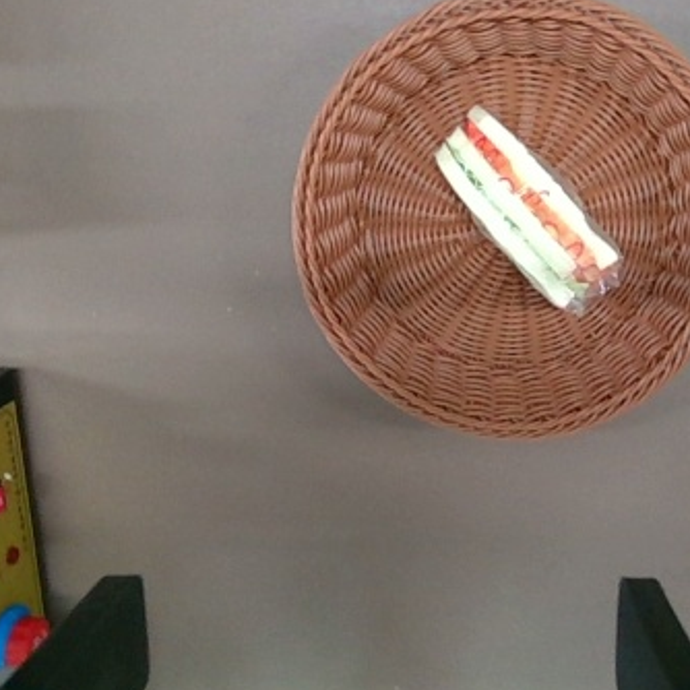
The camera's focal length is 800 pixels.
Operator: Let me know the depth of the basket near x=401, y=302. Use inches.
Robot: It's 22.9 inches away.
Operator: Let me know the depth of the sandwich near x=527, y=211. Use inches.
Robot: It's 18.8 inches away.
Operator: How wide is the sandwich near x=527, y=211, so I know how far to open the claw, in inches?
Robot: It measures about 2.0 inches.
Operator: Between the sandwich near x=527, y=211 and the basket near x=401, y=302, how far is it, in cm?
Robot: Best guess: 14.2 centimeters.
